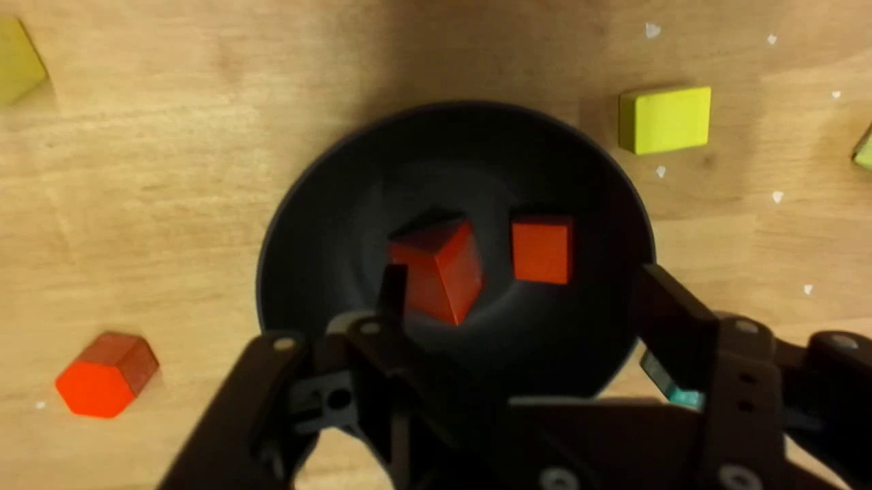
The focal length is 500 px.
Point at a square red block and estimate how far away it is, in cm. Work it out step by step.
Location: (541, 252)
Opposite edges: (542, 215), (542, 281)
Span in pixels = 281 - 215 = 66 px
Actual span: about 3.4 cm
Distance from the camera = focal length * actual span / span in pixels = 500 * 3.4 / 66 = 25.8 cm
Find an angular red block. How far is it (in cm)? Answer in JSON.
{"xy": [439, 272], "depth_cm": 23.1}
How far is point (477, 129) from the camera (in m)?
0.220
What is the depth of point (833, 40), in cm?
25.1
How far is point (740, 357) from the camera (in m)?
0.100
